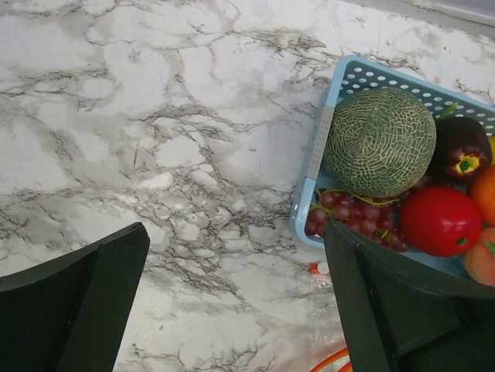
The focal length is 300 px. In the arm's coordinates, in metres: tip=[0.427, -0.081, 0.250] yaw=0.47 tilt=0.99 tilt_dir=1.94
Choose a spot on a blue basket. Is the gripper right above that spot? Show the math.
Blue basket: at (371, 75)
Spot straight below the gripper: (215, 225)
Error right in the image ~ 0.173 m
Error up in the image ~ 0.168 m
Image right, in the arm's axes = (cos(yaw), sin(yaw)) = (cos(0.47), sin(0.47)) = (0.892, 0.453)
Image up, in the arm's axes = (-sin(yaw), cos(yaw)) = (-0.453, 0.892)
Move = error right * image right + error up * image up = 0.173 * (0.892, 0.453) + 0.168 * (-0.453, 0.892) = (0.078, 0.228) m
New position = tip + move = (0.427, -0.081) + (0.078, 0.228) = (0.505, 0.147) m
Distance to move = sqrt(0.078**2 + 0.228**2) = 0.241 m
Lined up (within 0.02 m)? 0.241 >= 0.02, so no
